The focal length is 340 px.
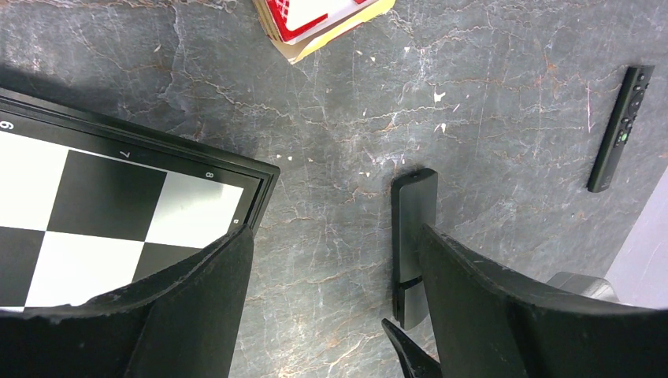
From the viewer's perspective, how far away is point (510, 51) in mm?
263

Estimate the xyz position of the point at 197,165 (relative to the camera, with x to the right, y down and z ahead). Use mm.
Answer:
(-64, -11, 153)

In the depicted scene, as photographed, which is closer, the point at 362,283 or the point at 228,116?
the point at 228,116

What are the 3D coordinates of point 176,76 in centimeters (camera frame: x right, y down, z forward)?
(-7.4, -5.2, 15.4)

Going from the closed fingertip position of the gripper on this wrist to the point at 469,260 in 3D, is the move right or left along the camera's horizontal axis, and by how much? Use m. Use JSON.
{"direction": "right", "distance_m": 0.041}

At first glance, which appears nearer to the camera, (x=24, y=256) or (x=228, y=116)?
(x=24, y=256)

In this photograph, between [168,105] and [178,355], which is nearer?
[178,355]

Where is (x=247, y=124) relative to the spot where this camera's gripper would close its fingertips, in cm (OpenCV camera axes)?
(-4.6, -5.3, 3.0)

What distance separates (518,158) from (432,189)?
125 millimetres

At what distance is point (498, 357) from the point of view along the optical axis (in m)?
0.075

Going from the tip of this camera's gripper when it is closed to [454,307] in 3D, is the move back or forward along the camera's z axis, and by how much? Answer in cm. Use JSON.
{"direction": "back", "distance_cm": 4.6}

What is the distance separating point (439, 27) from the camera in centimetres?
21.9

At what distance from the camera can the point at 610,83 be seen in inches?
14.31

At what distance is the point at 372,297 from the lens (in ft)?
0.955

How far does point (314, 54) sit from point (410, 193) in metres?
0.119

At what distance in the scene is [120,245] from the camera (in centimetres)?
14.9

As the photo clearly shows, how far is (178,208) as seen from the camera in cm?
15.6

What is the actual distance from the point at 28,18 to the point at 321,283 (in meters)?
0.210

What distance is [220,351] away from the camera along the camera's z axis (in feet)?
0.350

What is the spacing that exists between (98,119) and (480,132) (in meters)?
0.259

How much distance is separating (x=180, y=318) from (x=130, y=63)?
0.384ft

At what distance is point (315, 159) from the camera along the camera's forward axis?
0.686 ft

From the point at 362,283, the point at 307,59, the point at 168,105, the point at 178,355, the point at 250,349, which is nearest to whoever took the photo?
the point at 178,355

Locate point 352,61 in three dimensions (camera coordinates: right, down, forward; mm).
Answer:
(8, -74, 197)

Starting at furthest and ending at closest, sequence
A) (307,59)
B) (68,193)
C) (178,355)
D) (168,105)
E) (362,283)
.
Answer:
(362,283) → (307,59) → (168,105) → (68,193) → (178,355)

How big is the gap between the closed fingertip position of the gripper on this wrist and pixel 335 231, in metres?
0.092

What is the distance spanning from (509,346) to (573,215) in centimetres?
46.7
